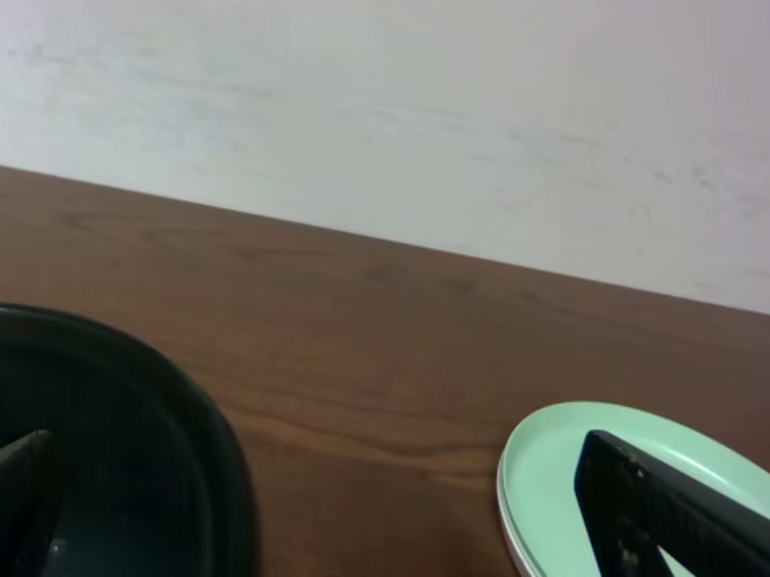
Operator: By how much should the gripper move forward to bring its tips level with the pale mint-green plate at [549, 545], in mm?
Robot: 126 millimeters or so.
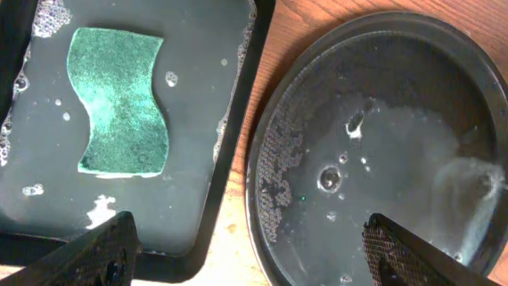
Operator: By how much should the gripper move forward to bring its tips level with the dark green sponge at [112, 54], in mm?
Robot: 155 millimeters or so.
